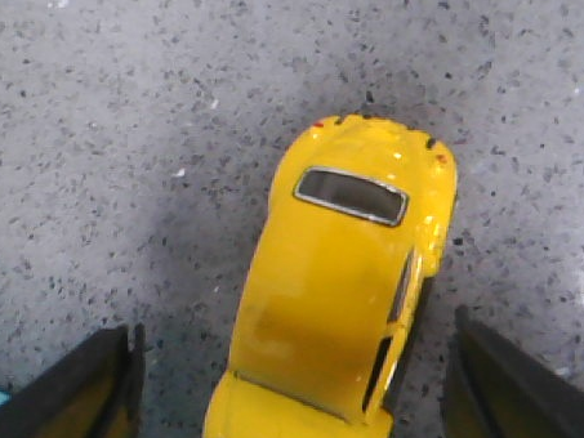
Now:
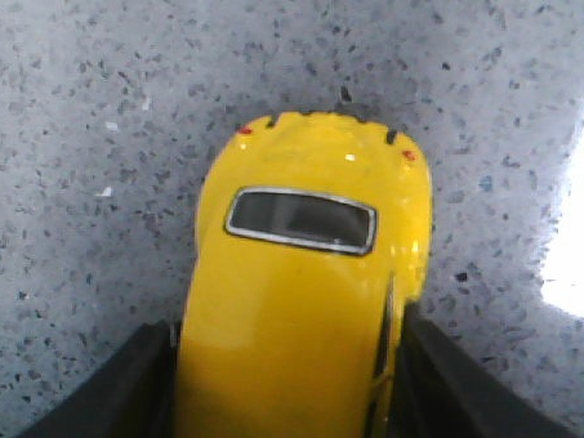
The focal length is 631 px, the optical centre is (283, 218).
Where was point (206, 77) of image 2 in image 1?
[262, 84]
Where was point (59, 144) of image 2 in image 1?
[146, 135]
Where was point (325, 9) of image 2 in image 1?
[355, 31]
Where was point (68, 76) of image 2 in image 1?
[155, 82]
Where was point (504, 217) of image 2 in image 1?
[492, 194]
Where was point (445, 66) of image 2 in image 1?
[447, 75]
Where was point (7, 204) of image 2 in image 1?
[102, 182]
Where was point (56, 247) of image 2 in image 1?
[139, 216]
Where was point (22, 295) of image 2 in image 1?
[111, 254]
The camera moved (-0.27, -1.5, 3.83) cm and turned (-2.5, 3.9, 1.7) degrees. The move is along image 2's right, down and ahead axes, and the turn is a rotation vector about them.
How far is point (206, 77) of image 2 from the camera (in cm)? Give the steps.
Same point in image 1: (262, 84)
Lens distortion: small
Without the rotation = (262, 84) rotated by (2.5, -3.9, -1.7) degrees = (214, 56)
Shift in y = 56 - 77 = -21 px
Pixels from centre = 56 - 218 = -162 px
Depth = (focal length · move down - pixels from centre · move ahead) / shift = (631 · (-1.5) - (-162) · 3.83) / (-21) = (-946.5 - (-620.46)) / (-21) = -326.04 / (-21) = 15.5 cm
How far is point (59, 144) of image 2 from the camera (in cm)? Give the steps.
Same point in image 1: (146, 135)
Lens distortion: small
Without the rotation = (146, 135) rotated by (2.5, -3.9, -1.7) degrees = (96, 110)
Shift in x = 96 - 59 = 37 px
Pixels from centre = 96 - 283 = -187 px
Depth = (focal length · move right - pixels from centre · move ahead) / shift = (631 · (-0.27) - (-187) · 3.83) / 37 = (-170.37 - (-716.21)) / 37 = 545.84 / 37 = 14.8 cm
